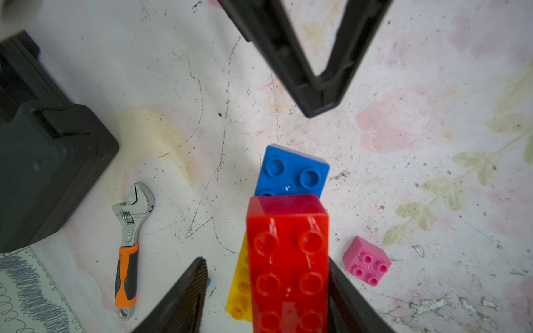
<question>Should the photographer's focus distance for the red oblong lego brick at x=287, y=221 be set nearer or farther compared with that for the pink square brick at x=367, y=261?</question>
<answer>nearer</answer>
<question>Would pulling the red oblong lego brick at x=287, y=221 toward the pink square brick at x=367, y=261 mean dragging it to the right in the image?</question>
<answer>yes</answer>
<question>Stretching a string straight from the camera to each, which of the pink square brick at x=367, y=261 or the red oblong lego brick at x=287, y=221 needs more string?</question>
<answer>the pink square brick</answer>
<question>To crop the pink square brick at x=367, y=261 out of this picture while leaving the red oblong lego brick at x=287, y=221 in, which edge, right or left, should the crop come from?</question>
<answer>right</answer>
